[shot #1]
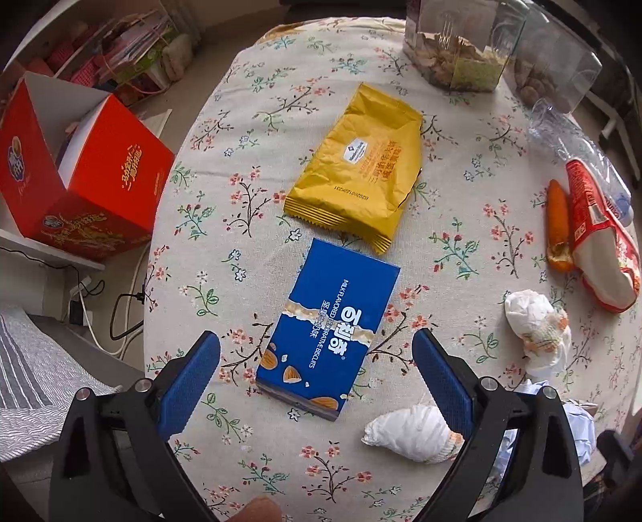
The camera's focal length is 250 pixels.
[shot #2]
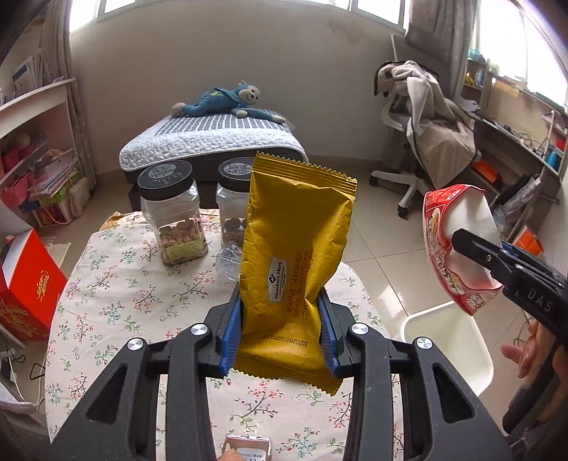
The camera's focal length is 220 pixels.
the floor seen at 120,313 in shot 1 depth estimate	47.5 cm
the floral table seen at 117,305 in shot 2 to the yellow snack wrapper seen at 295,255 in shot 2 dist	35.2 cm
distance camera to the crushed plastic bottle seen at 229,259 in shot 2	34.8 cm
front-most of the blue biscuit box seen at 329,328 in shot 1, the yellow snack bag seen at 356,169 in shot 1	the blue biscuit box
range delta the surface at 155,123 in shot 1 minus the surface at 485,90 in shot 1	44.3 cm
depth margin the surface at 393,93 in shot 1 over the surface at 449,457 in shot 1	7.9 cm
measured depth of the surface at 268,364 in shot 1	13.3 cm
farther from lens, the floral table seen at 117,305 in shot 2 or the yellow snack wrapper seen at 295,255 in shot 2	the floral table
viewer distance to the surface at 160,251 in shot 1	18.2 cm
